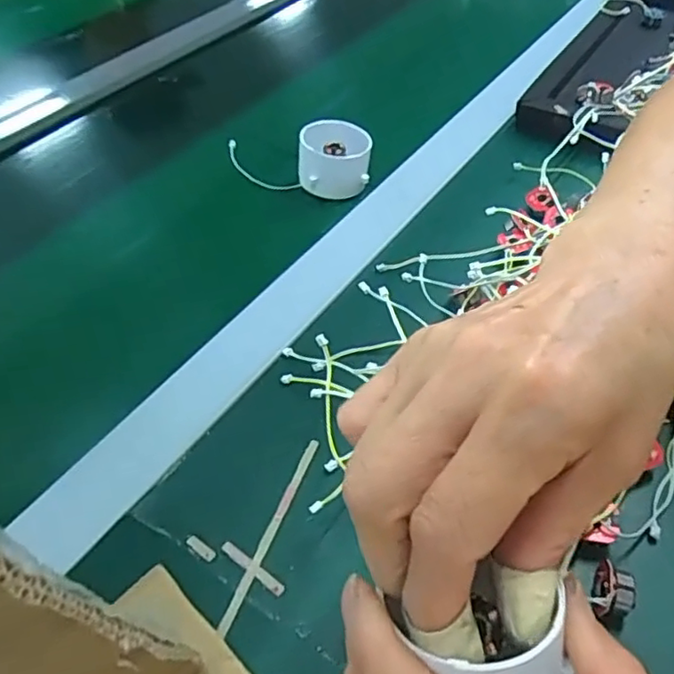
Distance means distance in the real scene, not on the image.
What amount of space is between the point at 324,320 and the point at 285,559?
0.133m

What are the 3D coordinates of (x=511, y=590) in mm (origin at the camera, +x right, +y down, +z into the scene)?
(45, 63, 157)

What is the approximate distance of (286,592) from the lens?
265 mm

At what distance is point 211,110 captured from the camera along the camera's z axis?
0.692 m

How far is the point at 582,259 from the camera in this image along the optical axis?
0.614 feet

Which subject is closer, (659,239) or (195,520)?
(659,239)

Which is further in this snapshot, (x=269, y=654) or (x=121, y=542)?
(x=121, y=542)

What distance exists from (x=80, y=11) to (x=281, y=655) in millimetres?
852

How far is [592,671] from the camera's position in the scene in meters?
0.158

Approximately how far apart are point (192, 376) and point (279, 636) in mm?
137

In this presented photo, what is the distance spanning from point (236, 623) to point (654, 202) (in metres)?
0.225

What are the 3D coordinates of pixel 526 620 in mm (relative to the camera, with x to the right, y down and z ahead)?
(48, 70, 155)

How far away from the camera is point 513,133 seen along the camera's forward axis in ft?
1.498

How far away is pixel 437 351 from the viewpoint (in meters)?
0.164

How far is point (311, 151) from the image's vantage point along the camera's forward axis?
405mm

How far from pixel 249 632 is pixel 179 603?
30 millimetres

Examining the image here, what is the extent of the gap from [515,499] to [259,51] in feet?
2.246

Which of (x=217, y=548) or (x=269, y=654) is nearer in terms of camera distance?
(x=269, y=654)

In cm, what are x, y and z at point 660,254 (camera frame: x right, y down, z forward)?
(10.3, -2.6, 18.2)

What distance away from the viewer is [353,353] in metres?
0.335

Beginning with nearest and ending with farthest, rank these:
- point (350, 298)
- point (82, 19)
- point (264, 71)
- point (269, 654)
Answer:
point (269, 654), point (350, 298), point (264, 71), point (82, 19)

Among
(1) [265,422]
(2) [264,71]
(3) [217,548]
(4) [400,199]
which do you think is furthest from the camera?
(2) [264,71]

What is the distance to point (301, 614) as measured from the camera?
10.22 inches
